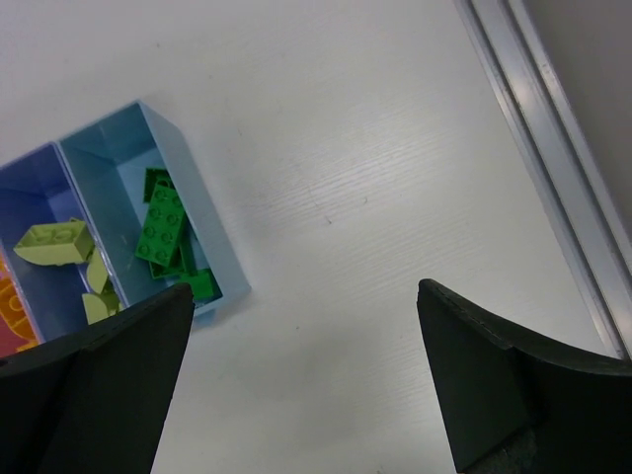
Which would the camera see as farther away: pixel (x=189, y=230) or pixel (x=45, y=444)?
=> Pixel (x=189, y=230).
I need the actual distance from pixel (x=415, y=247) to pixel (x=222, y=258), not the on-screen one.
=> 0.166 m.
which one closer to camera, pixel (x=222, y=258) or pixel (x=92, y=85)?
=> Pixel (x=222, y=258).
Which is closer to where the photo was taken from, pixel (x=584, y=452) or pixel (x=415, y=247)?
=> Pixel (x=584, y=452).
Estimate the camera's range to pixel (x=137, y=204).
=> 0.361 m.
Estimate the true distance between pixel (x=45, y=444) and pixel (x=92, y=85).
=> 0.391 m.
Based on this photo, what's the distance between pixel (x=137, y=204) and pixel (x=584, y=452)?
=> 0.372 m.
